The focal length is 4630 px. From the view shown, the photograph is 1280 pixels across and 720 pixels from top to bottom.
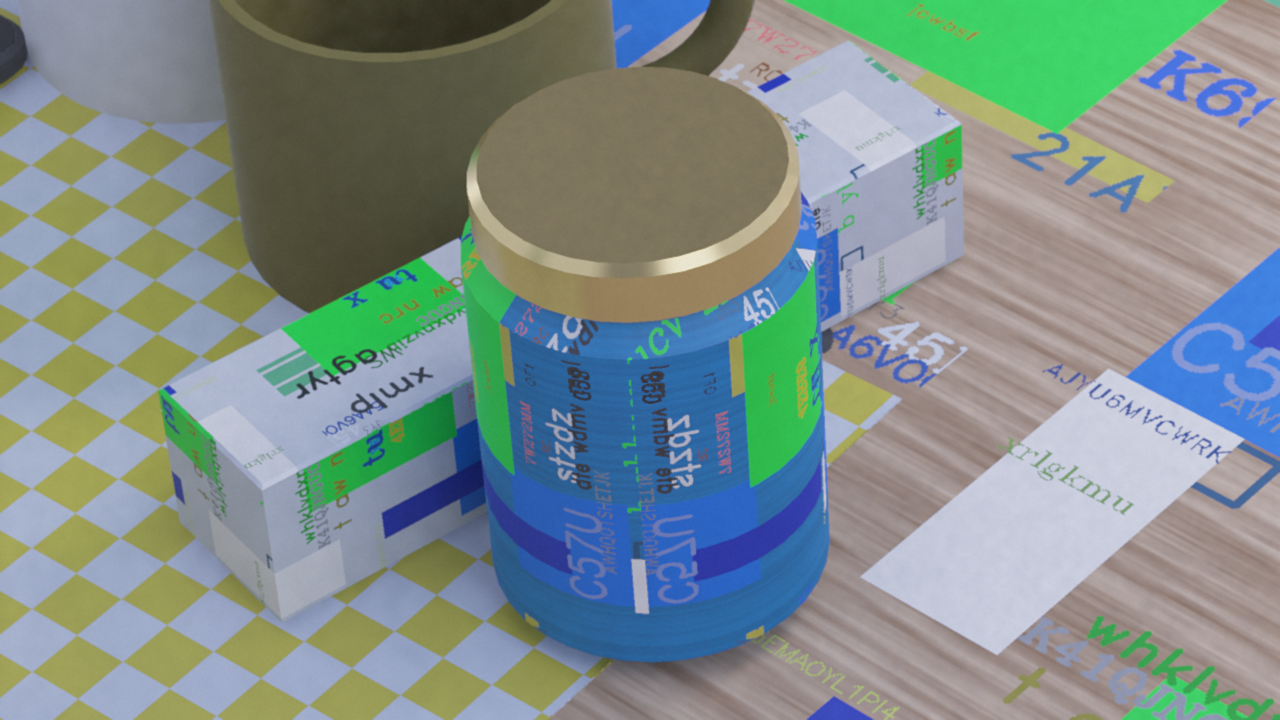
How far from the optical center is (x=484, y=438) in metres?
0.930

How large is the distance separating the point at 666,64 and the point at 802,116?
53 mm

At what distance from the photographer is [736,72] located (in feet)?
3.590

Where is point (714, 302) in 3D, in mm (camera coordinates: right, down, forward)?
(14, -11, 884)

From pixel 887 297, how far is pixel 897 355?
20 millimetres

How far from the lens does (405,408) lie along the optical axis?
0.951m

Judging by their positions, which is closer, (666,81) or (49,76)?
(666,81)

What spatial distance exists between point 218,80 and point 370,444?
0.164 m

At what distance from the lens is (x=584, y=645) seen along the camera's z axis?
940 mm

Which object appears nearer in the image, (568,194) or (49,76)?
(568,194)

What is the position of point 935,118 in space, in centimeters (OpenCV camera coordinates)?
(6.5, -5.3, 101.3)

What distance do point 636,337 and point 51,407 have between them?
0.185 meters

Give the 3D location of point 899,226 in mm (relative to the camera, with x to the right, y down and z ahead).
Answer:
(57, -29, 1018)

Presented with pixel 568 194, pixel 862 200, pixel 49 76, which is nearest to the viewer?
pixel 568 194

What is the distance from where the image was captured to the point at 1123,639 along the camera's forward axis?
0.945m

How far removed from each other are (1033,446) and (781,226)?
0.408ft

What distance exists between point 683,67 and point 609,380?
0.183 m

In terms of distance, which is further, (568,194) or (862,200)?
(862,200)

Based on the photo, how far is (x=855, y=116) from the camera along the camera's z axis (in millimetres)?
1015

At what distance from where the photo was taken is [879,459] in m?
0.990

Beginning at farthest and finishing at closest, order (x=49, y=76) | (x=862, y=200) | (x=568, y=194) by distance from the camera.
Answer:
(x=49, y=76)
(x=862, y=200)
(x=568, y=194)

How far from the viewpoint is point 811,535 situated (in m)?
0.942

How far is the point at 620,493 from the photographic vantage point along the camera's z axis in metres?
0.908
